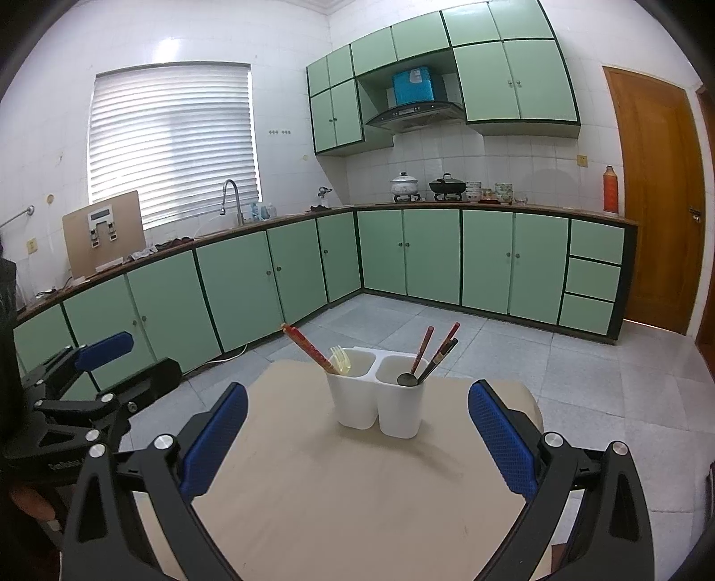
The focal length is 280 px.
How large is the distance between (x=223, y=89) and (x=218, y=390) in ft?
7.734

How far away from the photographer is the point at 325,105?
2.128 m

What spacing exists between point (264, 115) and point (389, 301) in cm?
205.5

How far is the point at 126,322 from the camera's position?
1097 millimetres

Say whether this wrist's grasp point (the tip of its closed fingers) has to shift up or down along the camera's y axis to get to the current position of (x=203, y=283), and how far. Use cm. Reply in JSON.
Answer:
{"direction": "up", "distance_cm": 15.9}

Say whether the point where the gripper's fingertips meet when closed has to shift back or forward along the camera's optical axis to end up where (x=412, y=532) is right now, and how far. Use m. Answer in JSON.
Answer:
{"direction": "forward", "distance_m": 0.119}

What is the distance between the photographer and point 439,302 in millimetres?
2067

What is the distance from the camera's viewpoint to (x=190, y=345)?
142.6cm

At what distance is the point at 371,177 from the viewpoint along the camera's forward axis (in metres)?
2.675

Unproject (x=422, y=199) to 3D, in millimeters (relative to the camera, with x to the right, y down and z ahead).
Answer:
(605, -977, 2370)

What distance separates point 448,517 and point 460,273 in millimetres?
1776

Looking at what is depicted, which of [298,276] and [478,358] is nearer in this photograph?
[478,358]

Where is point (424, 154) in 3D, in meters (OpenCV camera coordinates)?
(0.608, -1.368, 2.196)

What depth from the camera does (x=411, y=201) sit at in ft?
6.767

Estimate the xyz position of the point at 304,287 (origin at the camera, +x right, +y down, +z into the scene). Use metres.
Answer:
(-0.389, -0.127, 2.001)

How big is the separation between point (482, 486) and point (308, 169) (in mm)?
2768

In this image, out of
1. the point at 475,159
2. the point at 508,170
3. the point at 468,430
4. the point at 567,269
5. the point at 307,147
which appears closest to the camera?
the point at 468,430

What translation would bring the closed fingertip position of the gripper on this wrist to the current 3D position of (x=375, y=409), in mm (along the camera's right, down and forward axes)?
(28, 134, 294)

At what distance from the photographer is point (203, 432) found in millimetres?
79

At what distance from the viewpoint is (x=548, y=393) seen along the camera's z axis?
1.031m

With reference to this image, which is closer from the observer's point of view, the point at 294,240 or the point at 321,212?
the point at 294,240

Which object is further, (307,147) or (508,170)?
(307,147)

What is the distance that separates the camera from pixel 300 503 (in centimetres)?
30.4

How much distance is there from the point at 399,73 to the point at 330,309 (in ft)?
7.066

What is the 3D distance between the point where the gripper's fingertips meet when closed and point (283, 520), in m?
0.310

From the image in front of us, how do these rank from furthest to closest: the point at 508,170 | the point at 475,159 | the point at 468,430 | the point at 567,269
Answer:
the point at 475,159
the point at 508,170
the point at 567,269
the point at 468,430

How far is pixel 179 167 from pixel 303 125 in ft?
4.328
